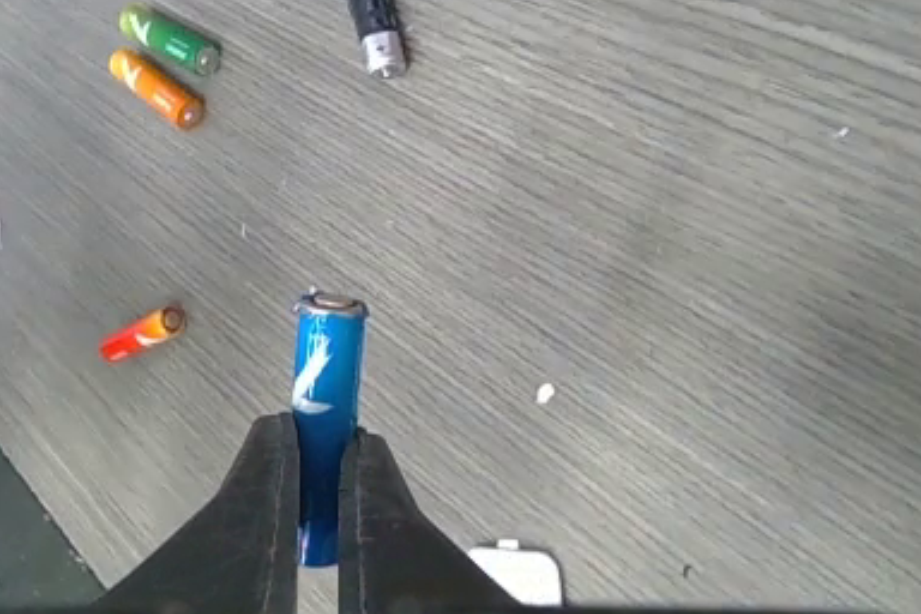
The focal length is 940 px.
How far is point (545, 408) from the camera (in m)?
0.219
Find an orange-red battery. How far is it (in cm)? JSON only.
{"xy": [149, 82], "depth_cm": 29.8}
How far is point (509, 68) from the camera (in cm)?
21.4
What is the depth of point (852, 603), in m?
0.176
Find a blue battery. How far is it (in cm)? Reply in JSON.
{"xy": [329, 322], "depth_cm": 14.0}
